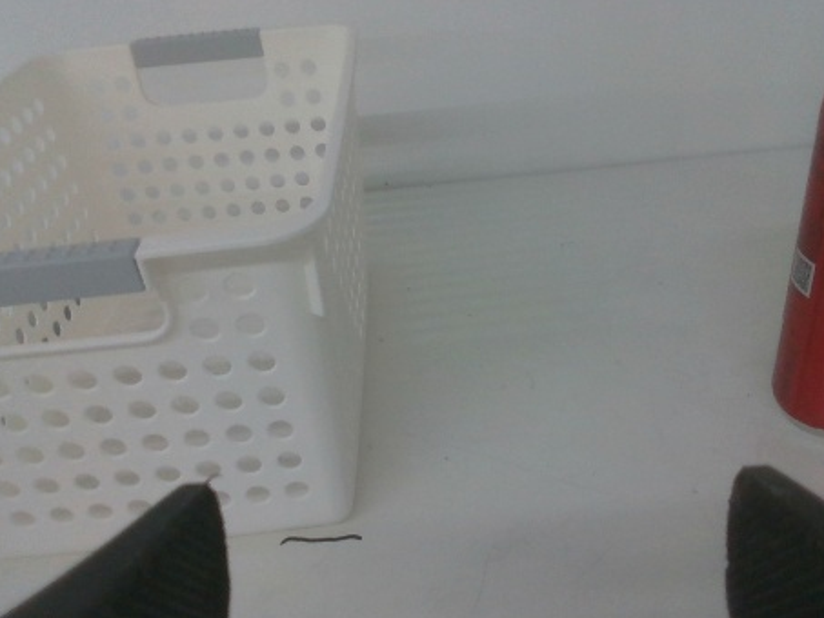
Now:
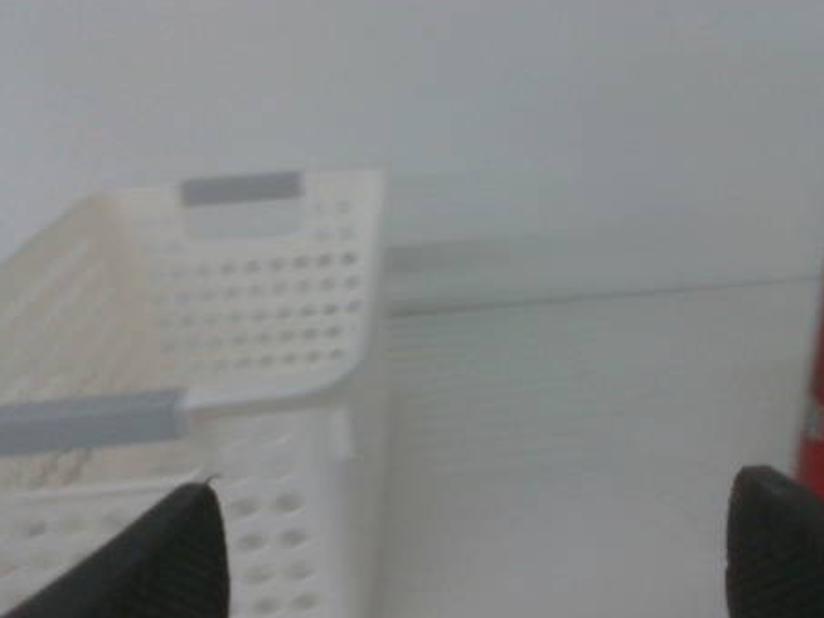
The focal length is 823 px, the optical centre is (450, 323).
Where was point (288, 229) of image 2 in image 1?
[253, 92]
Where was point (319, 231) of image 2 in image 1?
[286, 94]
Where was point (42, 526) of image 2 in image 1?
[4, 389]
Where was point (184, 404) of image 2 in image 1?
[143, 253]
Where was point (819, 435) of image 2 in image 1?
[805, 290]
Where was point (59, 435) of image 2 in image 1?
[11, 290]
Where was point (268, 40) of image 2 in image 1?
out of view
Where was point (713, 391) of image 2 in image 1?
[696, 259]
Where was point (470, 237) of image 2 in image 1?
[447, 104]
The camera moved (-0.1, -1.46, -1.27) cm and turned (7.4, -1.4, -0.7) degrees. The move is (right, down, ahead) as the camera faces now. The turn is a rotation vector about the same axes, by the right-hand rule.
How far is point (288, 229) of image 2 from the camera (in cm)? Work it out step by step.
Same point in image 1: (253, 92)
Lens distortion: small
With the camera's turn undone = (253, 92) rotated by (-7.4, 1.4, 0.7) degrees = (281, 202)
Disparity in y = 202 − 229 = -27 px
Pixels from centre = 202 − 323 = -121 px
Depth = (focal length × move down − pixels from centre × move ahead) ÷ disparity = (823 × (-1.46) − (-121) × (-1.27)) ÷ (-27) = (-1201.58 − 153.67) ÷ (-27) = -1355.25 ÷ (-27) = 50.2 cm
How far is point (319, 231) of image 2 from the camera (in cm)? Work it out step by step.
Same point in image 1: (286, 94)
Lens distortion: small
With the camera's turn undone = (286, 94) rotated by (-7.4, 1.4, 0.7) degrees = (313, 204)
Disparity in y = 204 − 231 = -27 px
Pixels from centre = 204 − 323 = -119 px
Depth = (focal length × move down − pixels from centre × move ahead) ÷ disparity = (823 × (-1.46) − (-119) × (-1.27)) ÷ (-27) = (-1201.58 − 151.13) ÷ (-27) = -1352.71 ÷ (-27) = 50.1 cm
